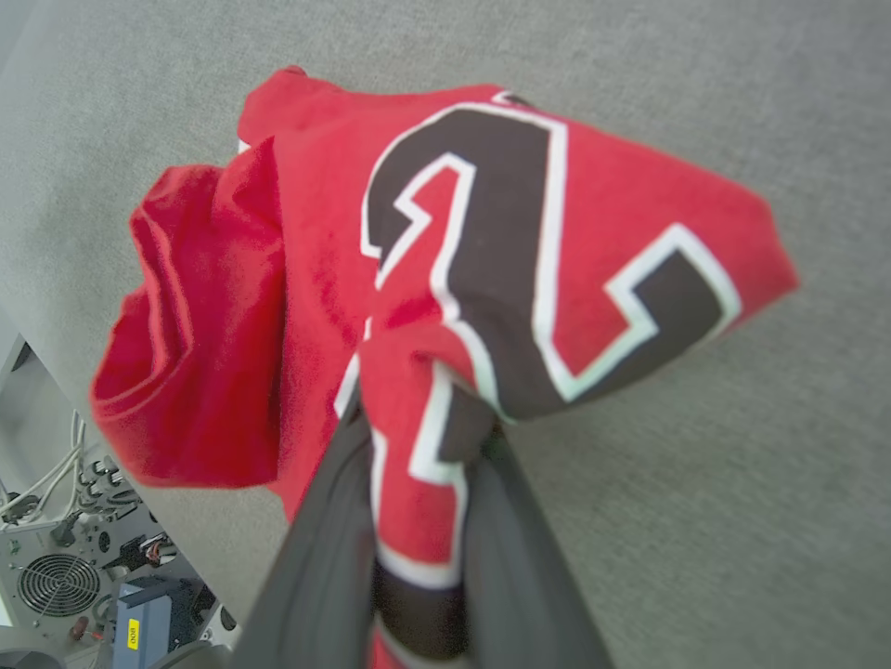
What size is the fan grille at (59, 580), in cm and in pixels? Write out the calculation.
Actual size ≈ 8.0 cm
Endpoints: (59, 554), (59, 617)
Size in pixels = 617 − 554 = 63 px
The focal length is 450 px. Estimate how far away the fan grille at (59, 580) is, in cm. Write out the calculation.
Depth = focal length × actual size / size in pixels = 450 × 8.0 / 63 = 57.1 cm
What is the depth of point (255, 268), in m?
0.150
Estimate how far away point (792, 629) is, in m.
0.112
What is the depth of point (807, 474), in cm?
11.5
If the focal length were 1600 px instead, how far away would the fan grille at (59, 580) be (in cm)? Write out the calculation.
Depth = focal length × actual size / size in pixels = 1600 × 8.0 / 63 = 203.2 cm
